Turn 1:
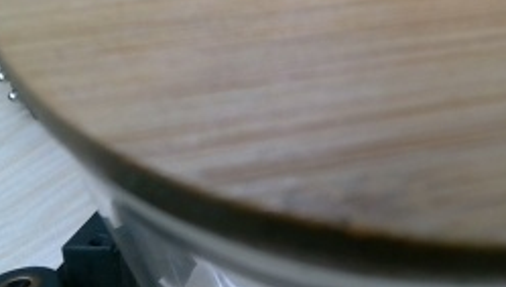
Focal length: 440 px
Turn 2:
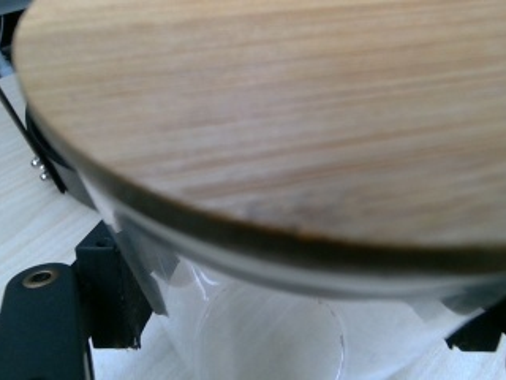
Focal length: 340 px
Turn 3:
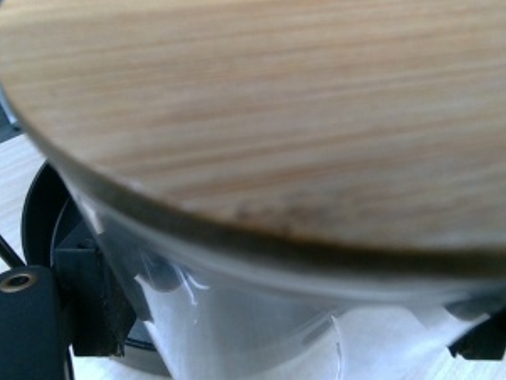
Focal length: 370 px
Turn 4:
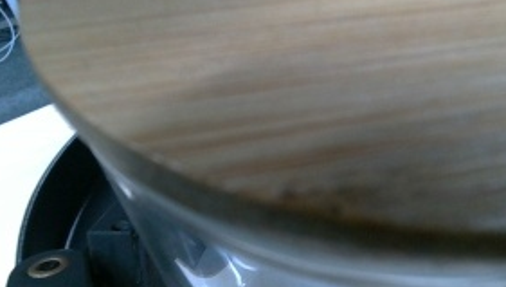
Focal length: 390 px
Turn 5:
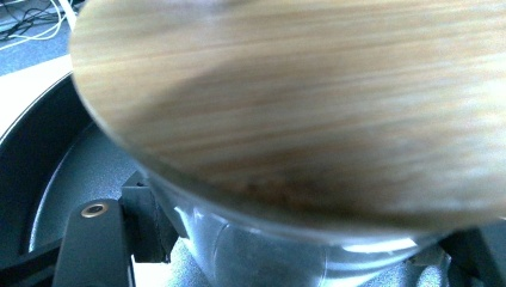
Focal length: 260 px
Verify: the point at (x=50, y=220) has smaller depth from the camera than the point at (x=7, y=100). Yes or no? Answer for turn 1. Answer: Yes.
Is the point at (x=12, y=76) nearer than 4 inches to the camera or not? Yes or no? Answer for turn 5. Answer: No.
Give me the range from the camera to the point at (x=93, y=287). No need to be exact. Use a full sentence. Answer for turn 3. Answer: The point at (x=93, y=287) has a depth from the camera of 3 inches.
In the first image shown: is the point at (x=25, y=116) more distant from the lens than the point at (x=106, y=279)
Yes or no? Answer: Yes.
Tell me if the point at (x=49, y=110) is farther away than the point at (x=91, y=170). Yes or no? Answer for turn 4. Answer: Yes.
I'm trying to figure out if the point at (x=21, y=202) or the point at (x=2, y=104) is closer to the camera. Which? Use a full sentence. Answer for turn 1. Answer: Looking at the point at (x=21, y=202) and the point at (x=2, y=104), the camera sits closer to the point at (x=21, y=202).
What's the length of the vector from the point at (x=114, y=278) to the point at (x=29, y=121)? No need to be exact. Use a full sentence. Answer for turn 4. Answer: The Euclidean distance from the point at (x=114, y=278) to the point at (x=29, y=121) measures 13 inches.
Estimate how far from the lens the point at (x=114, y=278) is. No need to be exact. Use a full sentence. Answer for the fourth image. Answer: In camera coordinates, the point at (x=114, y=278) has a depth of 3 inches.
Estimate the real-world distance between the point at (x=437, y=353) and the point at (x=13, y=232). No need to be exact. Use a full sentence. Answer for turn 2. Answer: In the real scene, the point at (x=437, y=353) and the point at (x=13, y=232) are separated by 11 inches, point to point.
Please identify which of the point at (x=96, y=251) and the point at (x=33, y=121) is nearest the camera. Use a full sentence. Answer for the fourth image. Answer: Between the point at (x=33, y=121) and the point at (x=96, y=251), the nearer to the camera turns out to be the point at (x=96, y=251).
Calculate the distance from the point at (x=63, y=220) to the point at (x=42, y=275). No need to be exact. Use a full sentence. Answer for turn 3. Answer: The real-world distance between the point at (x=63, y=220) and the point at (x=42, y=275) is approximately 9 inches.
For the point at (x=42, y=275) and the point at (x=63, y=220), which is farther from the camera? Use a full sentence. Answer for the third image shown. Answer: Ranking the point at (x=42, y=275) and the point at (x=63, y=220) by depth, the farther comes out as the point at (x=63, y=220).
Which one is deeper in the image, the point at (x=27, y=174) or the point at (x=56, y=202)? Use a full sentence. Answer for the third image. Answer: As for the point at (x=56, y=202) and the point at (x=27, y=174), the farther away is the point at (x=27, y=174).
